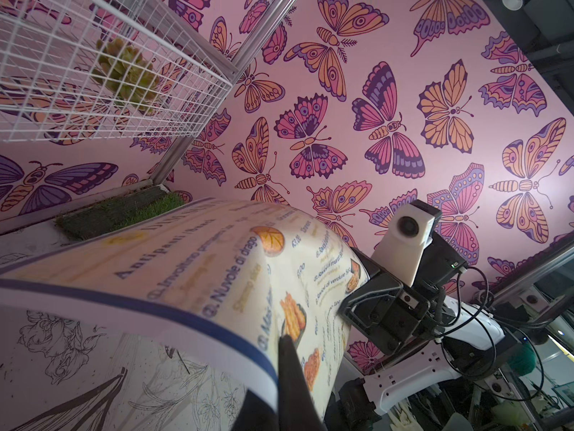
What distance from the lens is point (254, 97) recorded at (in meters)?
0.710

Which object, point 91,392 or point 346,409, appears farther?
point 346,409

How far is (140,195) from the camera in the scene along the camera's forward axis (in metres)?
0.646

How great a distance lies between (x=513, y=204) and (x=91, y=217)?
109.4 centimetres

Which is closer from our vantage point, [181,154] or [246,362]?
[246,362]

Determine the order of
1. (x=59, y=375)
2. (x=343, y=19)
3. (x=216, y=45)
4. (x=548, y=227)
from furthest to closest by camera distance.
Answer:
(x=548, y=227) > (x=343, y=19) > (x=216, y=45) > (x=59, y=375)

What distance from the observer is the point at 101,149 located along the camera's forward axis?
490mm

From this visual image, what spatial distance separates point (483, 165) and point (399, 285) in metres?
0.660

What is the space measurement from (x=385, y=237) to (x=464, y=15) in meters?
0.688

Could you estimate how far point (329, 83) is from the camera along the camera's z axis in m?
0.681

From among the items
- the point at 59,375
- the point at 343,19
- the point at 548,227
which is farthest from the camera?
the point at 548,227

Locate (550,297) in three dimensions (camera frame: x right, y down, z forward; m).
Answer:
(0.774, 0.224, 0.741)

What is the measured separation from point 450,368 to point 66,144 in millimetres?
833

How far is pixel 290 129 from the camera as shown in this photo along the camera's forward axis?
726 millimetres

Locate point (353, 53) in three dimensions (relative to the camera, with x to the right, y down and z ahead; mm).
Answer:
(181, -413, 657)

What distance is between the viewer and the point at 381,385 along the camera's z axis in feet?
1.840

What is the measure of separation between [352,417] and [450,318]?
1.035 feet

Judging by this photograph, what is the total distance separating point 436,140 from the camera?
70.1 cm

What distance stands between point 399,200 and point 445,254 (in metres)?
0.466

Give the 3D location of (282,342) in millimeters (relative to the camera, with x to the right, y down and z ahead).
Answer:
(-2, 42, 86)

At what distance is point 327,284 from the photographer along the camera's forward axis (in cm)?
17.3

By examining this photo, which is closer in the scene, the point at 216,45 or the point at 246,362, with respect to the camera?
the point at 246,362

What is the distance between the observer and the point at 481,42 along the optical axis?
630 mm
